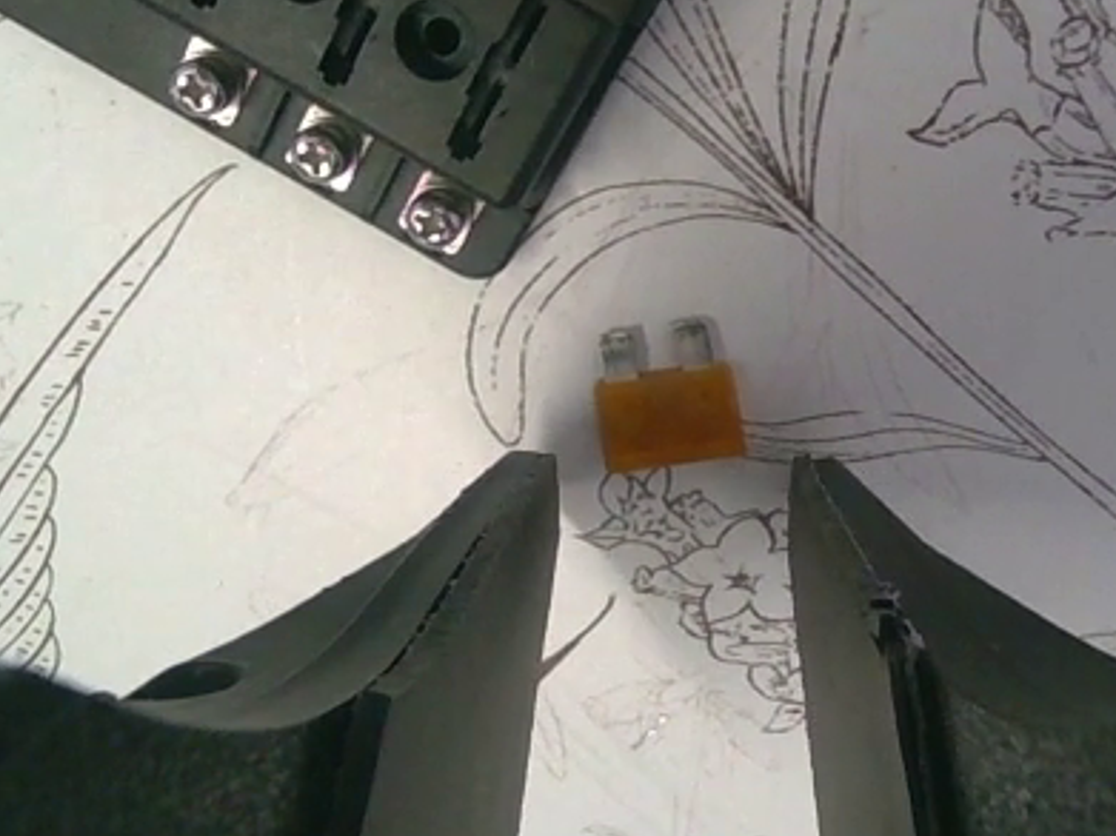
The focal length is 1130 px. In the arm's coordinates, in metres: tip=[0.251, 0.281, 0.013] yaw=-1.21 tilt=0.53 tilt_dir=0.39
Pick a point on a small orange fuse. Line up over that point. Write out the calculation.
Small orange fuse: pixel (675, 415)
Going straight down, the gripper lands at: (646, 475)
Error right in the picture ≈ 0.004 m
Error up in the picture ≈ 0.009 m
Picture right, in the arm's axes = (cos(yaw), sin(yaw)) = (cos(-1.21), sin(-1.21)) = (0.353, -0.936)
Picture up, in the arm's axes = (-sin(yaw), cos(yaw)) = (0.936, 0.353)
Move = error right × picture right + error up × picture up = 0.004 × (0.353, -0.936) + 0.009 × (0.936, 0.353) = (0.010, -0.001) m
Goal = tip + move = (0.251, 0.281) + (0.010, -0.001) = (0.261, 0.280) m
Distance to move = √(0.010² + (-0.001)²) = 0.010 m
Lined up already (within 0.02 m)? 0.010 < 0.02, so yes
